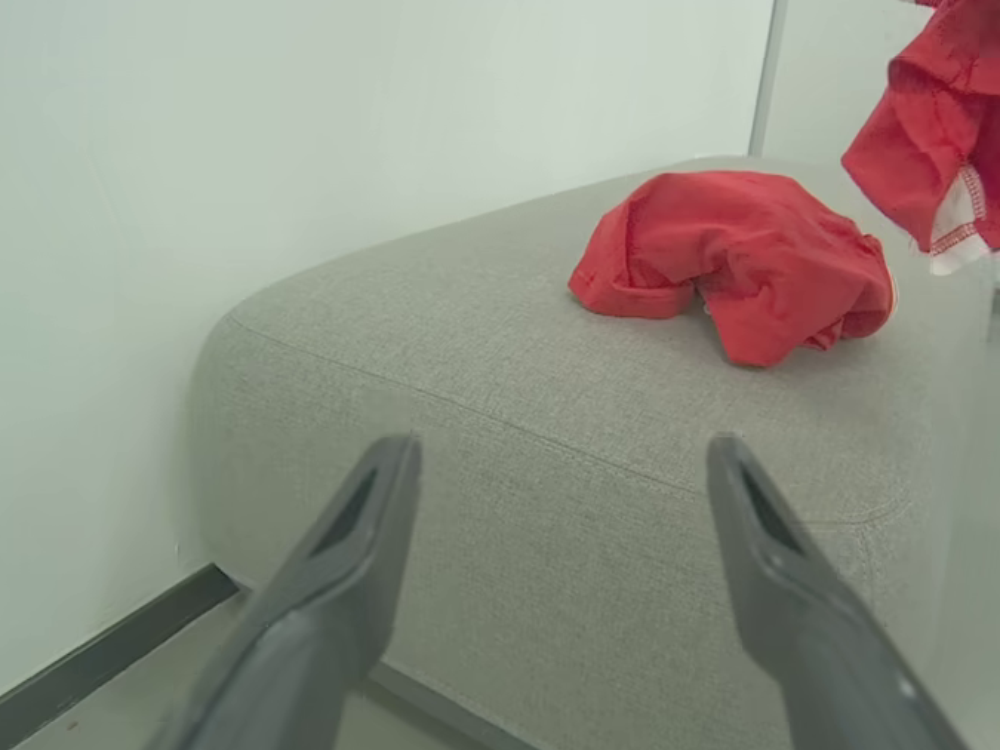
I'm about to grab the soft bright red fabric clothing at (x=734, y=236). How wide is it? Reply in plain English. Best guess: 10.9 centimetres.
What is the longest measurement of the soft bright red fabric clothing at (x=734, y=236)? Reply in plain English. Estimated 20.6 centimetres.
